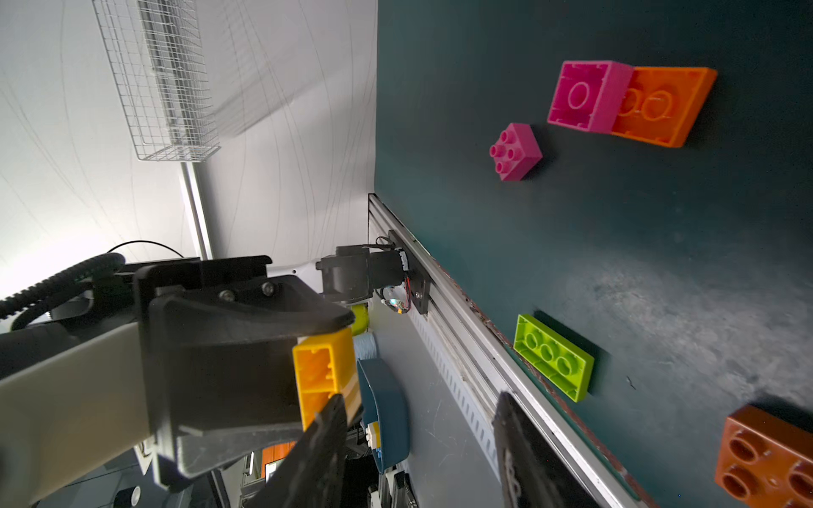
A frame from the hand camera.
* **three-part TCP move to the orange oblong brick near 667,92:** right 0.123 m, up 0.089 m and forward 0.096 m
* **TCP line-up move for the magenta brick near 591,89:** right 0.096 m and up 0.090 m
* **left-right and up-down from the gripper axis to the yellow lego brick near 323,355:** left 0.035 m and up 0.007 m
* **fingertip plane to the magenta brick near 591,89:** 0.117 m
